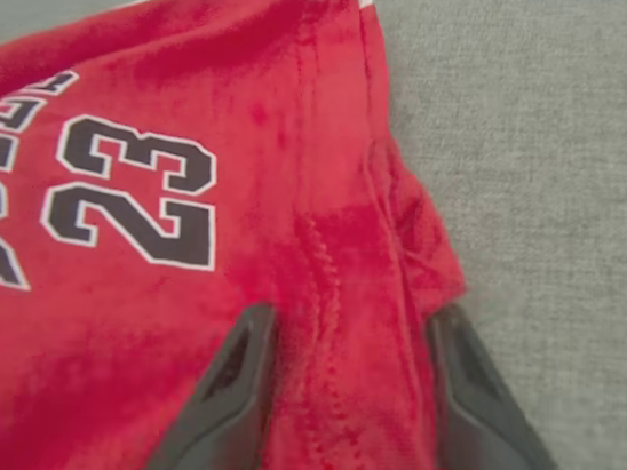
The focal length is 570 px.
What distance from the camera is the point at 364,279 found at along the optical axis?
0.10 metres

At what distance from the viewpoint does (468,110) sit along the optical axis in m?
0.14

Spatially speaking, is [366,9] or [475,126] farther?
[366,9]

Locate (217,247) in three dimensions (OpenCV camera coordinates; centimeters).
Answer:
(-1.9, 0.3, 11.3)

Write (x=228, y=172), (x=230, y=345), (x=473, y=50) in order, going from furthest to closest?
(x=473, y=50), (x=228, y=172), (x=230, y=345)

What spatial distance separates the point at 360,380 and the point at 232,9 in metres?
0.10

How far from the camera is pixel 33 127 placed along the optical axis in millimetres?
119

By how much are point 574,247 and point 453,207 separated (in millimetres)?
25

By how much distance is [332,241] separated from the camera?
0.11m

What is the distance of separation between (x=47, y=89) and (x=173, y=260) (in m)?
0.05

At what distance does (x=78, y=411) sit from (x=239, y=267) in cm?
3.8

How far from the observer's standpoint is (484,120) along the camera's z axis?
0.13 m

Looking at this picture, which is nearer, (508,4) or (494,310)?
(494,310)

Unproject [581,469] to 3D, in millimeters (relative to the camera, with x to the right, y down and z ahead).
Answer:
(38, 33, 76)

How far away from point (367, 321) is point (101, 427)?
47 millimetres

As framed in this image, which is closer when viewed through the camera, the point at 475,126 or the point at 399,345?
the point at 399,345

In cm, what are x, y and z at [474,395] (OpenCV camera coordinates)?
(2.3, 2.3, 7.9)

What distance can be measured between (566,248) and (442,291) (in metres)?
0.02

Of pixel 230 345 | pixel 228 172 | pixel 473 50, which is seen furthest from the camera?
pixel 473 50

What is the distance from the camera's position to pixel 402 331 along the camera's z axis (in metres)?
0.10

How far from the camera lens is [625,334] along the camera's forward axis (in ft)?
0.29

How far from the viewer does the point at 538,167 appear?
0.12 meters

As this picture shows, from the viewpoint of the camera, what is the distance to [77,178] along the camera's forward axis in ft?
0.38
